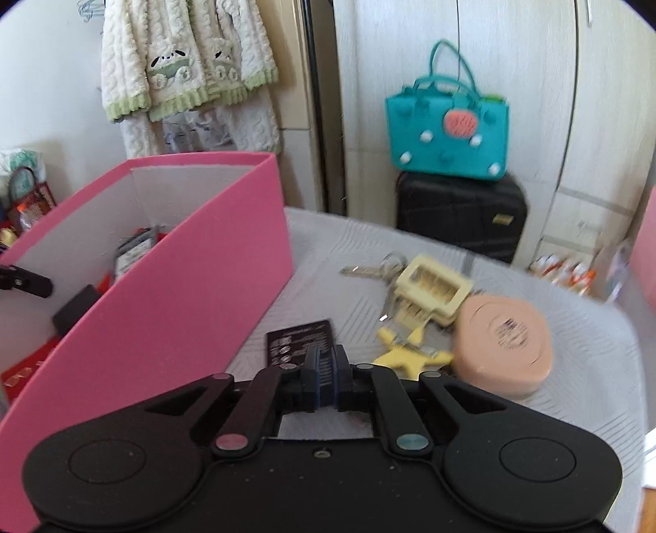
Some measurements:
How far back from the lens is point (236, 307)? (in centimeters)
20.5
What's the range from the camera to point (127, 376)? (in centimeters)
12.6
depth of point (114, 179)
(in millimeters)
269
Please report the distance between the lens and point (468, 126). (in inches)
22.6
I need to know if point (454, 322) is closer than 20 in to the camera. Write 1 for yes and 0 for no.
1
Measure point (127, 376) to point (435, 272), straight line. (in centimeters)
21.3
